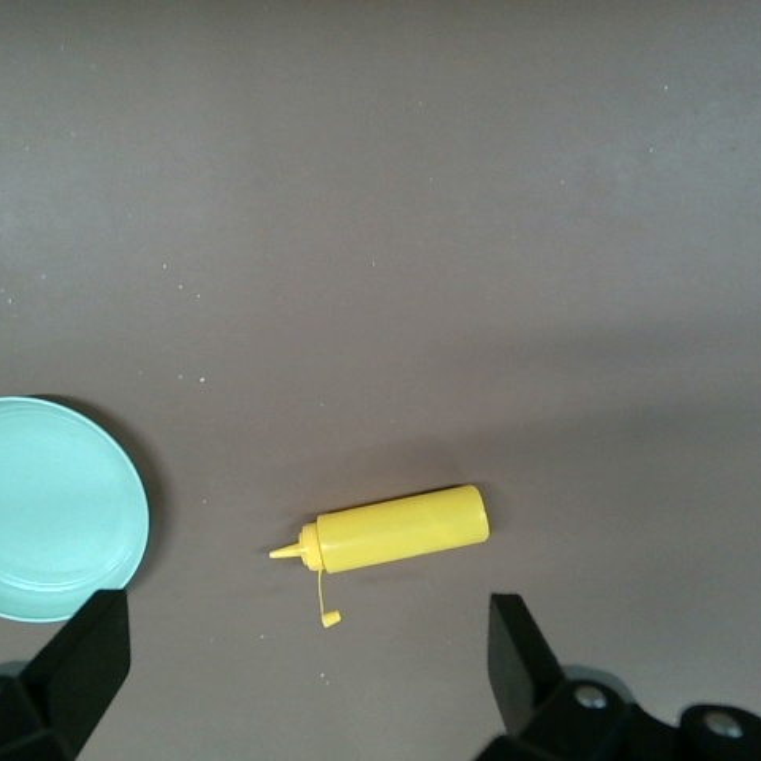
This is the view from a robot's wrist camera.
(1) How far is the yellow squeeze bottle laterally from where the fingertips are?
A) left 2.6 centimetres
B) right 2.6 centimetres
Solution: B)
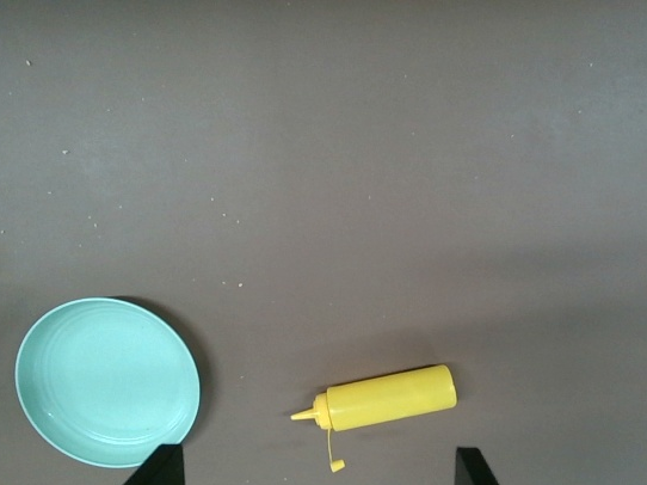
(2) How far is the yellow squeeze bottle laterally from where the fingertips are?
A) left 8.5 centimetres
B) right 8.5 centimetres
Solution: B)
